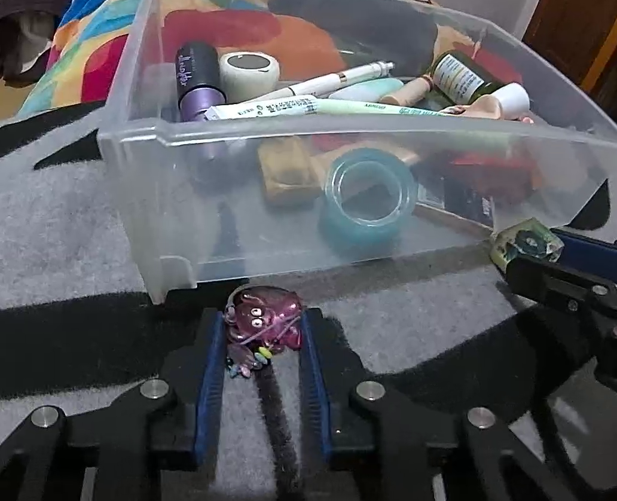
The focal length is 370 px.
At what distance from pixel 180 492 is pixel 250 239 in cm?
8.6

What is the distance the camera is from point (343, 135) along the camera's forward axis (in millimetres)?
89

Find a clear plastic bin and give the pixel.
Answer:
(169, 141)

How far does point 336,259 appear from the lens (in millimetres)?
145

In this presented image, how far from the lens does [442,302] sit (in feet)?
0.49

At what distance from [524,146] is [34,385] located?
194mm

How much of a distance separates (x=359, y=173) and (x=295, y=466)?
92mm

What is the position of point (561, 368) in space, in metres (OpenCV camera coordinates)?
(0.120, 0.056, 0.135)

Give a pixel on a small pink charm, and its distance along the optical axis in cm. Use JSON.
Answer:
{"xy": [265, 324], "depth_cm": 12.6}

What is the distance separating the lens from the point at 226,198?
98 mm

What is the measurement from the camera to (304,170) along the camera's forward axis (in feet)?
0.32

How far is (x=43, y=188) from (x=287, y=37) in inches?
6.72

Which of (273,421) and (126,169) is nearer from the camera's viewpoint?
(126,169)

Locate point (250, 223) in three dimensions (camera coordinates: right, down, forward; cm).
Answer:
(-1.7, -0.8, 11.0)

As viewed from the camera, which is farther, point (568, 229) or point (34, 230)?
point (568, 229)

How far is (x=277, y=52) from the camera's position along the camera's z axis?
21.5 cm

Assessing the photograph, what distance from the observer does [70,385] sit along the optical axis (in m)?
0.10

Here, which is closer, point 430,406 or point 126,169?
point 126,169

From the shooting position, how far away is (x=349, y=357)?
9.6cm
